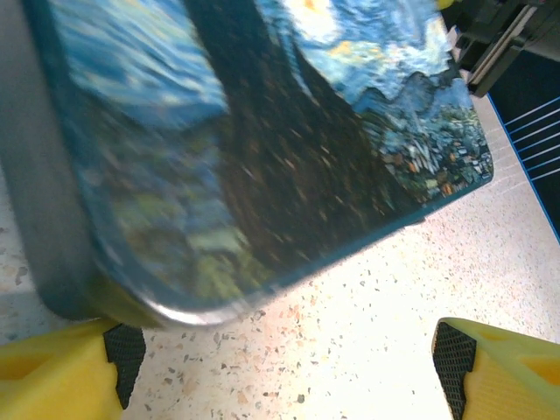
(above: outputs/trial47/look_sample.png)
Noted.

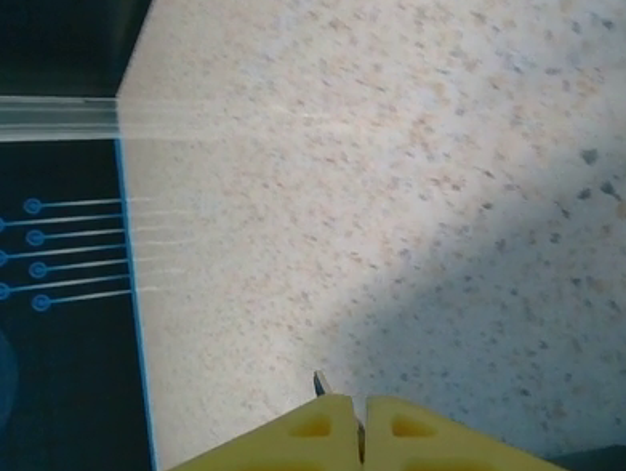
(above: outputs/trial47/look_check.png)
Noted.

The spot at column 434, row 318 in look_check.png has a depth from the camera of 20 cm.
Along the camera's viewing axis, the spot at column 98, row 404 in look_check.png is 72 cm out.
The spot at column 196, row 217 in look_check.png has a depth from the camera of 45 cm.
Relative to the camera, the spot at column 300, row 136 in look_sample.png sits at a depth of 7 cm.
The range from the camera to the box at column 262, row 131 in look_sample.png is 7 cm.
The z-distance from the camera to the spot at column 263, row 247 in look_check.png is 33 cm.
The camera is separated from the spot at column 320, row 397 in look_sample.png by 14 cm.
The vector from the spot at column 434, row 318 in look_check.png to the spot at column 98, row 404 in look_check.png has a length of 61 cm.
